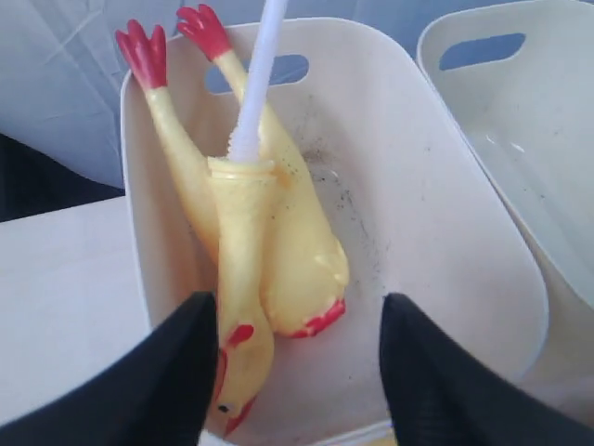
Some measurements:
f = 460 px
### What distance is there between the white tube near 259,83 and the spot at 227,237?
About 8.9 cm.

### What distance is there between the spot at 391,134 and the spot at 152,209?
About 17.3 cm.

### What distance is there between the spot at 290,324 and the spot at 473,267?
About 11.5 cm.

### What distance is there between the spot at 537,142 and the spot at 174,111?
About 33.4 cm.

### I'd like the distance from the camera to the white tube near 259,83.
26.0 cm, roughly.

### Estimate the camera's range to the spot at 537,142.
42.5 cm, roughly.

